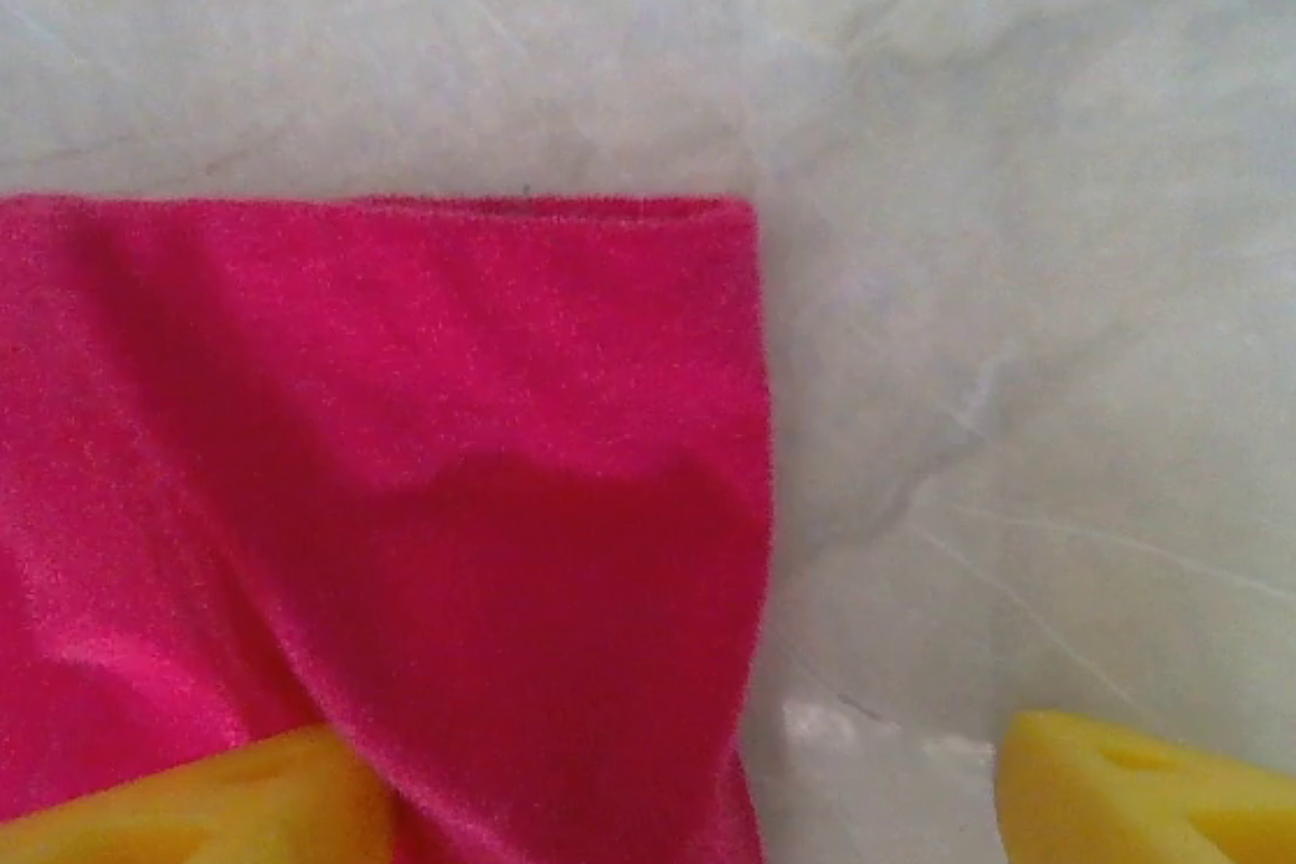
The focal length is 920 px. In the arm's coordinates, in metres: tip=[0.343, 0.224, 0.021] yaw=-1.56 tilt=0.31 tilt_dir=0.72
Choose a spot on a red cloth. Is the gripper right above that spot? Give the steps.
Red cloth: pixel (402, 472)
Where the gripper would land: (693, 762)
Gap right in the picture ≈ -0.028 m
Gap up in the picture ≈ 0.030 m
Picture right, in the arm's axes = (cos(yaw), sin(yaw)) = (cos(-1.56), sin(-1.56)) = (0.011, -1.000)
Picture up, in the arm's axes = (-sin(yaw), cos(yaw)) = (1.000, 0.011)
Move = gap right × picture right + gap up × picture up = -0.028 × (0.011, -1.000) + 0.030 × (1.000, 0.011) = (0.030, 0.028) m
Target = tip + move = (0.343, 0.224) + (0.030, 0.028) = (0.373, 0.252) m
Distance to move = √(0.030² + 0.028²) = 0.041 m
Lined up (within 0.02 m)? 0.041 ≥ 0.02, so no
